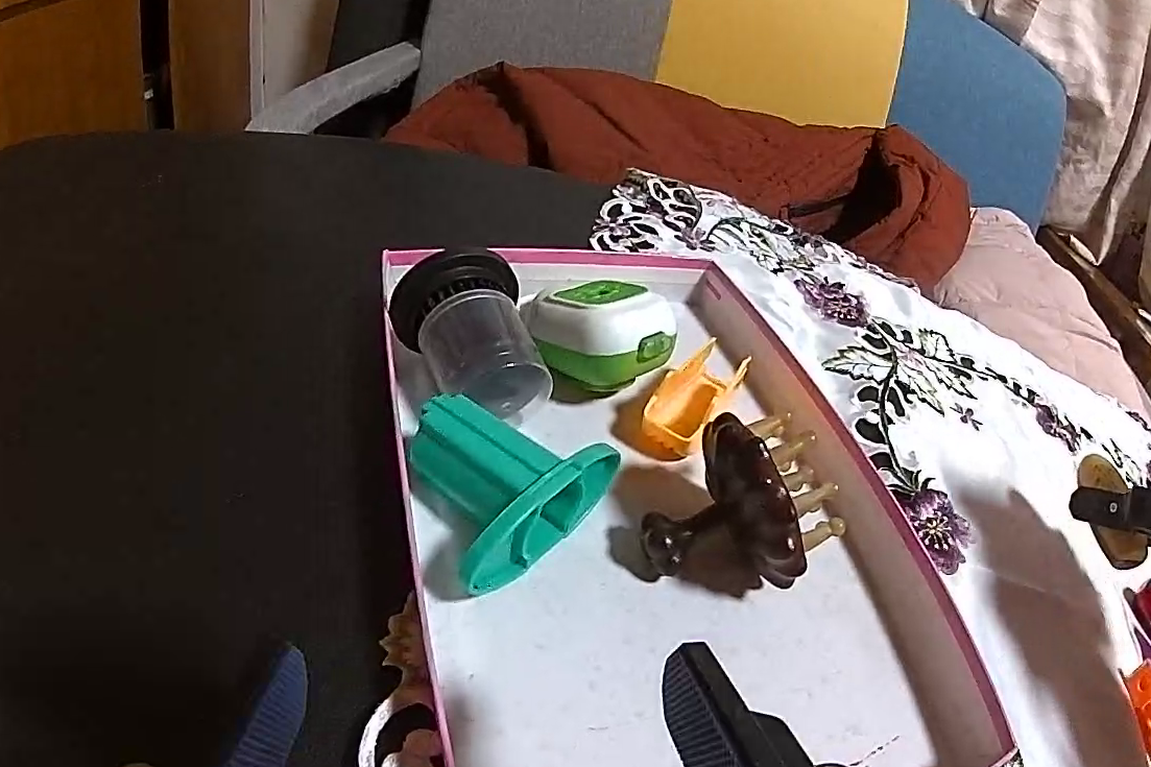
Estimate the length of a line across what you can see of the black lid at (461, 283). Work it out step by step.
Actual span ≈ 5.4 cm
Edges: (390, 320), (504, 261)
Span in pixels = sqrt((504 - 390)^2 + (320 - 261)^2) = 128 px
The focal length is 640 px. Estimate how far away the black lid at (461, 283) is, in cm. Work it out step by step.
Distance = focal length * actual span / span in pixels = 640 * 5.4 / 128 = 27.0 cm
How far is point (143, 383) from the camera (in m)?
0.26
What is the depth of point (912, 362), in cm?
36.3
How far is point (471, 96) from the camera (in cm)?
76.9
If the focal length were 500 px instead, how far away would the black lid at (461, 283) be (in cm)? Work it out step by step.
Distance = focal length * actual span / span in pixels = 500 * 5.4 / 128 = 21.1 cm
